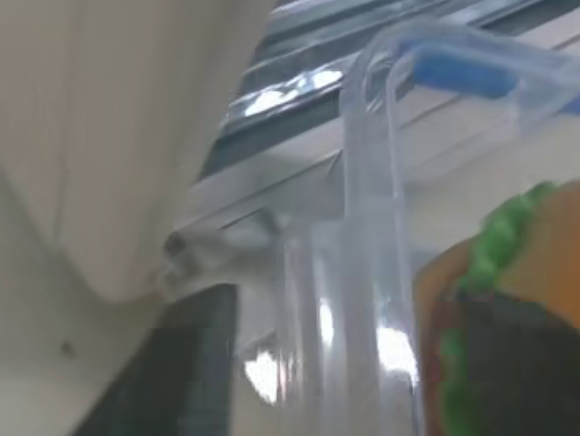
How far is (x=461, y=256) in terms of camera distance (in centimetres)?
12.7

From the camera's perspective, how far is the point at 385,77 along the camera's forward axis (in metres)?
0.093

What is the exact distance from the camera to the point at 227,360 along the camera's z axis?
0.288 feet

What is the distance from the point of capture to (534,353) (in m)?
0.081
